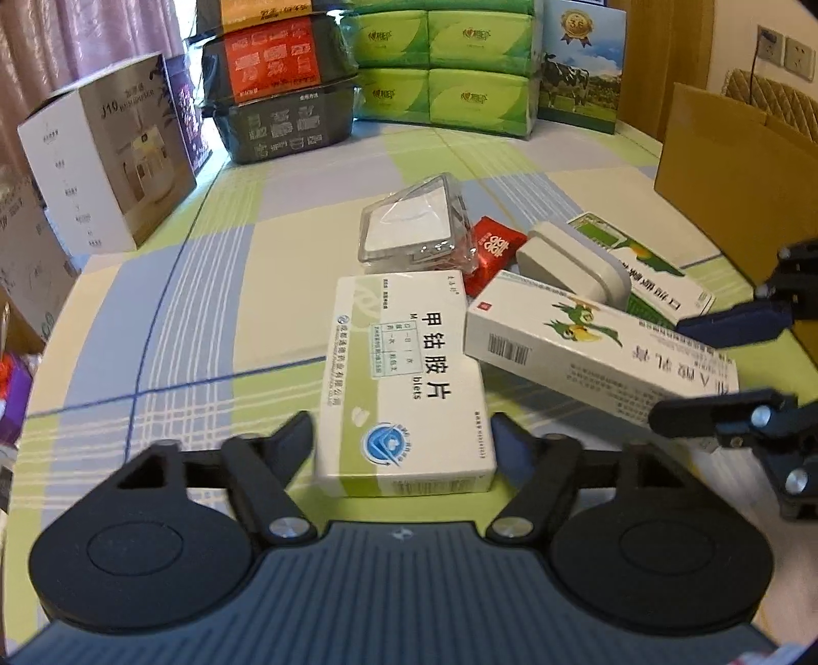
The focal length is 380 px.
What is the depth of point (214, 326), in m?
0.232
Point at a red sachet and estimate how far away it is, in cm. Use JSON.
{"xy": [494, 246], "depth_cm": 23.7}
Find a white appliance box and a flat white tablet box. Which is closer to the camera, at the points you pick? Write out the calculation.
White appliance box: pixel (108, 154), depth ≈ 24.3 cm
Flat white tablet box: pixel (404, 379), depth ≈ 16.7 cm
Comparison: 16.7 < 24.3
Closer to the camera: flat white tablet box
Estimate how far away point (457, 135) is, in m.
0.439
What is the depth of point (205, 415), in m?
0.186
